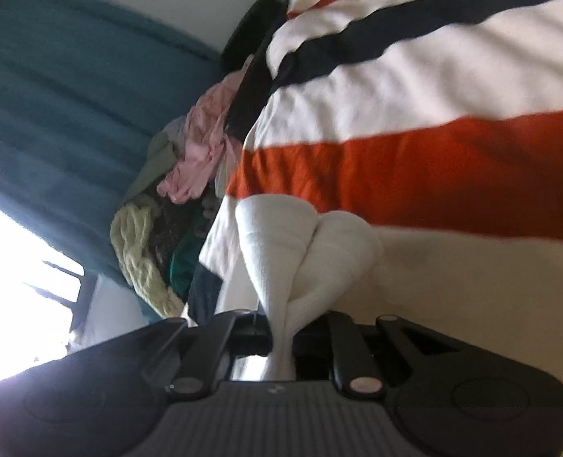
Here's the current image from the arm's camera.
- the teal curtain near (46, 114) camera range: 1179 millimeters
- pixel (523, 202) depth from viewpoint: 129 millimeters
- camera range to pixel (170, 13): 1323 millimeters
